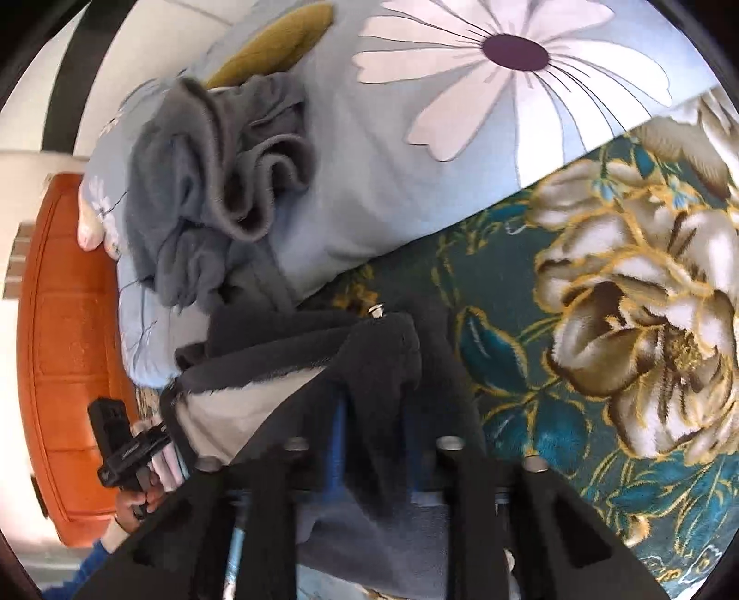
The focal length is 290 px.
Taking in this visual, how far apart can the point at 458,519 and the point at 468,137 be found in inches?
6.21

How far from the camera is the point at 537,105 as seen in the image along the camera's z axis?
9.5 centimetres

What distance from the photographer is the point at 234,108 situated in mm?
154

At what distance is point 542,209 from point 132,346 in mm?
812

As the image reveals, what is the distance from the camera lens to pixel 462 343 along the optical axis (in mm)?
159

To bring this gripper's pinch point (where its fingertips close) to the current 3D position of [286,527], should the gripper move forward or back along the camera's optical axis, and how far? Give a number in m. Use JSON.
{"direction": "back", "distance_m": 0.081}

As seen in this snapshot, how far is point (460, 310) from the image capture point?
16.0 centimetres

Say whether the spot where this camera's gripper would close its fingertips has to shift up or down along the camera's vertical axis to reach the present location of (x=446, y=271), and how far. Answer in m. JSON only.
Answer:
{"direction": "up", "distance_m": 0.063}

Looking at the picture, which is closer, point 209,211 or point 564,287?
point 564,287

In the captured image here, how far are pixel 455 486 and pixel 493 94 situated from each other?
0.170 meters

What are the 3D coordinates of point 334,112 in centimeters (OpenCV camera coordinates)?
(-2.3, -13.4, 15.1)

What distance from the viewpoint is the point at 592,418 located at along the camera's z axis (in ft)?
0.363

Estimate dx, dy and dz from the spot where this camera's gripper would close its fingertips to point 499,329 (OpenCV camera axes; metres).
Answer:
(0.072, -0.029, 0.017)

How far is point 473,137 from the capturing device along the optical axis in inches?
4.63

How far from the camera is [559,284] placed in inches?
4.98

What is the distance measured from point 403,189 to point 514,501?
15.2 cm

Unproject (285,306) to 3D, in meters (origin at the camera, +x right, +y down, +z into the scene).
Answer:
(-0.065, -0.007, 0.213)

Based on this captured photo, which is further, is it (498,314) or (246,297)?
(246,297)

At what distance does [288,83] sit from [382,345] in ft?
0.770

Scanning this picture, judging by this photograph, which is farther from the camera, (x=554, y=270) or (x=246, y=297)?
(x=246, y=297)

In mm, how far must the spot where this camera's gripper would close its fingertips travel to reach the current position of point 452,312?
70

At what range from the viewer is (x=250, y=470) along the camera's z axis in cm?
6.8

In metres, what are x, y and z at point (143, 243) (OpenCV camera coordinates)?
(-0.196, -0.063, 0.182)

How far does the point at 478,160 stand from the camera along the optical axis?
123mm

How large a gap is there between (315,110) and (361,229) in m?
0.104
